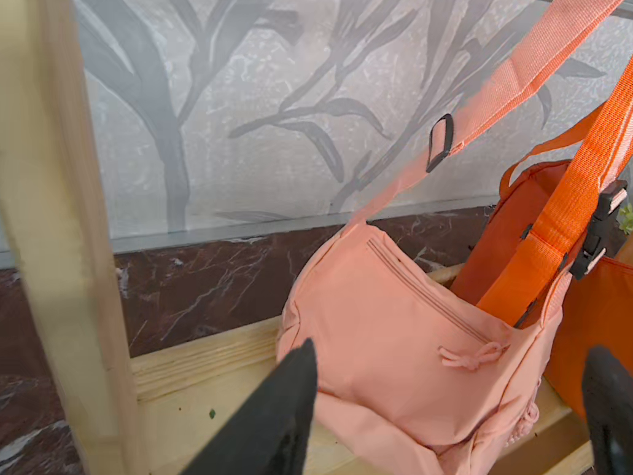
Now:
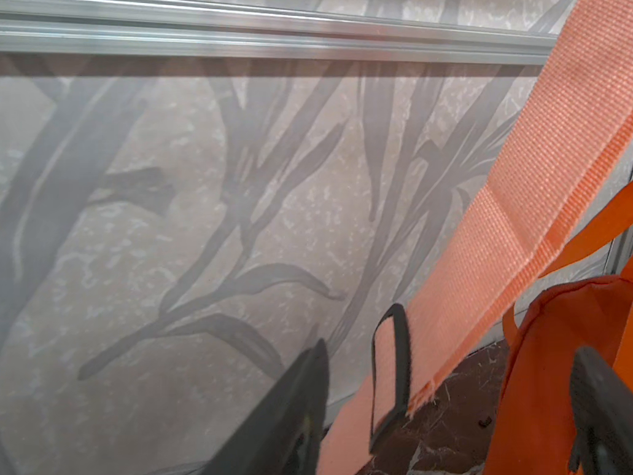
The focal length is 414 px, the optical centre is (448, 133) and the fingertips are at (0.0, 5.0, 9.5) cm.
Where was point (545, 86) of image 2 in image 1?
[550, 12]
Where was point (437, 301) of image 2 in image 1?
[471, 110]
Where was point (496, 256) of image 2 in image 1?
[506, 90]
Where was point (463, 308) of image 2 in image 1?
[484, 112]
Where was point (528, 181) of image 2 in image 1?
[530, 57]
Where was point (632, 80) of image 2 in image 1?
[585, 18]
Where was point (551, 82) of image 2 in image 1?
[553, 10]
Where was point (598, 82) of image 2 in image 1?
[572, 16]
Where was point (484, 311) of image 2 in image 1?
[494, 113]
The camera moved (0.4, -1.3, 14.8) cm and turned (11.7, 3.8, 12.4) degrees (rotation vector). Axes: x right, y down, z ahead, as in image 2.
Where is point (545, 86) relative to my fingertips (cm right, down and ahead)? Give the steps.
In image 1: (550, 12)
Lens distortion: small
Corrected for the turn = (550, 12) rotated by (-11.7, -3.8, -12.4) degrees = (500, 85)
Disparity in x = 500 - 545 = -45 px
Pixels from centre = 500 - 448 = 52 px
Depth = (focal length · move right - pixels from centre · move ahead) / disparity = (414 · 0.4 - 52 · 14.8) / (-45) = (165.6 - 769.6) / (-45) = -604 / (-45) = 13.4 cm
Right of the camera = (x - centre x) · depth / focal length = (545 - 448) · 13.4 / 414 = 3.1 cm
Down from the camera = (y - centre y) · depth / focal length = (86 - 133) · 13.4 / 414 = -1.5 cm
From the fingertips = (right, down, depth) - fingertips = (3.1, -1.5, 13.4) - (0.0, 5.0, 9.5) = (3.1, -6.5, 3.9) cm
Between the fingers? no
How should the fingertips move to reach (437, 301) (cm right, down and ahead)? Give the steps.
In image 1: (471, 110)
Lens distortion: small, but non-square pixels can throw off triangulation
Depth by eye ≈ 15.3 cm
Right of the camera ≈ -0.4 cm
Down from the camera ≈ 5.8 cm
From the fingertips = (right, down, depth) - fingertips = (-0.4, 5.8, 15.3) - (0.0, 5.0, 9.5) = (-0.4, 0.8, 5.8) cm
Between the fingers? no
